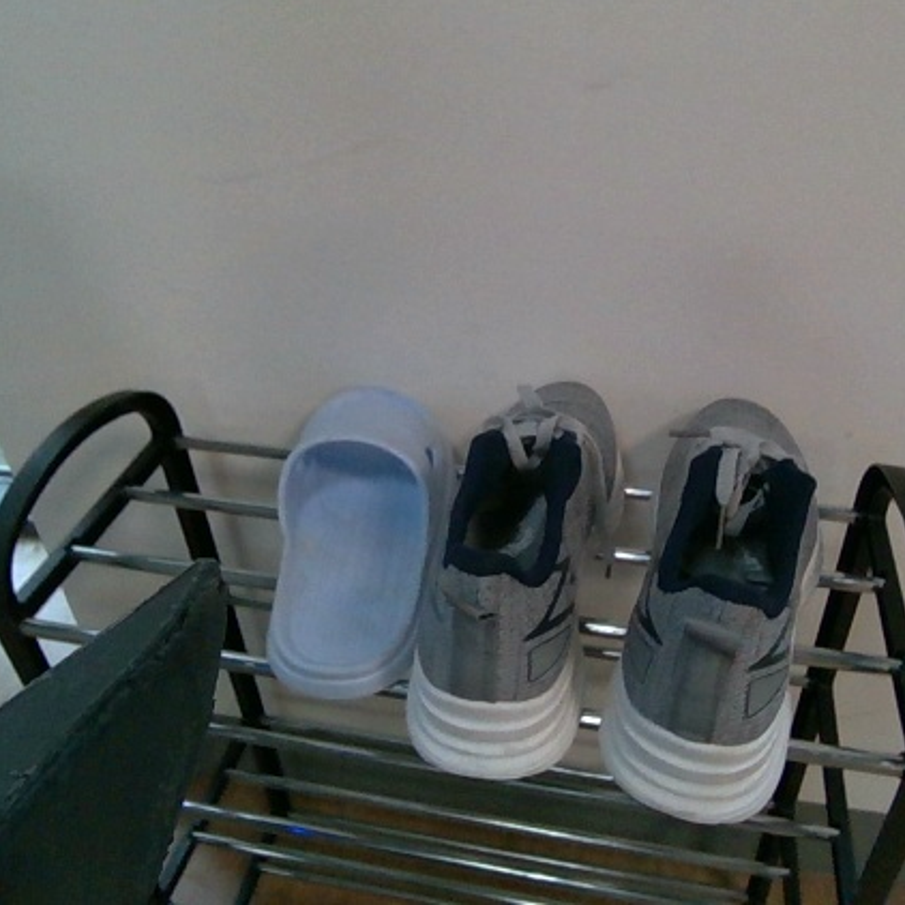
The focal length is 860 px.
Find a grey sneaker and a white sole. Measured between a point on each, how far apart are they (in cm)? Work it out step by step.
Grey sneaker: pixel (698, 713), depth ≈ 35.6 cm
White sole: pixel (693, 781), depth ≈ 36.3 cm
Gap across the image ≈ 3.2 cm
Depth gap = 36.3 - 35.6 = 0.7 cm
Total distance = √(gap across the image² + depth gap²) = √(3.2² + 0.7²) = 3.3 cm
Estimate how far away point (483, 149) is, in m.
0.511
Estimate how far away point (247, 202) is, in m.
0.551
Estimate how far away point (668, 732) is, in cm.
36.3
